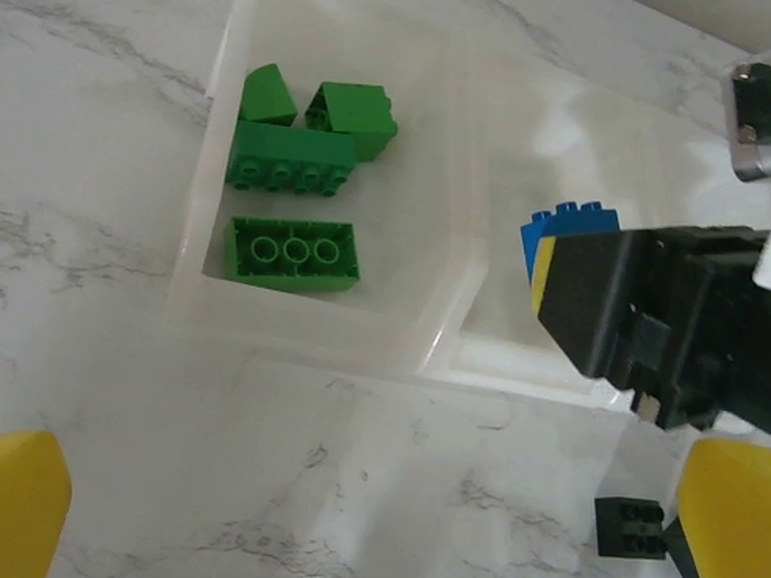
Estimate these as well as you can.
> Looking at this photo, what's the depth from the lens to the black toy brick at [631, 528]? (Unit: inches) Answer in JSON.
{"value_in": 13.1}
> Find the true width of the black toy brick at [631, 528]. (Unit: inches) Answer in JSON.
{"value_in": 1.4}
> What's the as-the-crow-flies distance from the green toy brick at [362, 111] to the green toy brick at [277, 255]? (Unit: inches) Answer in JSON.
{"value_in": 3.8}
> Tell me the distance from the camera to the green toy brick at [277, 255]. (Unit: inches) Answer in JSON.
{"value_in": 11.8}
